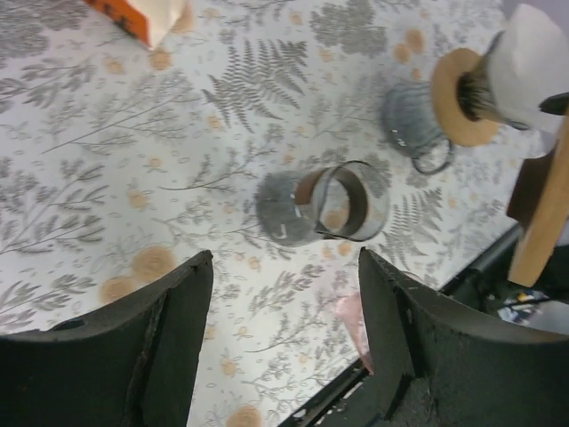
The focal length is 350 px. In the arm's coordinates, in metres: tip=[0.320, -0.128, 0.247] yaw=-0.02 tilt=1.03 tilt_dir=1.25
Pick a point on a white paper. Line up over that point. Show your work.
White paper: at (528, 64)
Spot straight below the gripper: (184, 252)
Offset right in the image ≈ 0.309 m
Offset up in the image ≈ 0.193 m
Image right, in the arm's axes = (cos(yaw), sin(yaw)) = (cos(-0.02), sin(-0.02)) = (1.000, -0.020)
Image up, in the arm's axes = (-sin(yaw), cos(yaw)) = (0.020, 1.000)
Move = offset right * image right + offset up * image up = 0.309 * (1.000, -0.020) + 0.193 * (0.020, 1.000) = (0.313, 0.187) m
New position = tip + move = (0.320, -0.128) + (0.313, 0.187) = (0.633, 0.059) m
Distance to move = sqrt(0.313^2 + 0.187^2) = 0.365 m
Lined up already (within 0.02 m)? 0.365 >= 0.02, so no
